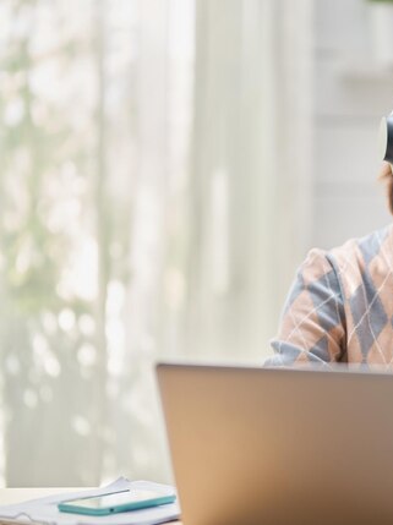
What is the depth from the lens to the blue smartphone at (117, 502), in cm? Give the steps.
Edges: (61, 512), (173, 493)
Physical size across the line of sight: about 11.1 cm
Size in the image = sqrt((173 - 61)^2 + (512 - 493)^2) = 114 px
Focal length: about 1930 px
Depth = focal length * physical size / size in the image = 1930 * 11.1 / 114 = 187.9 cm
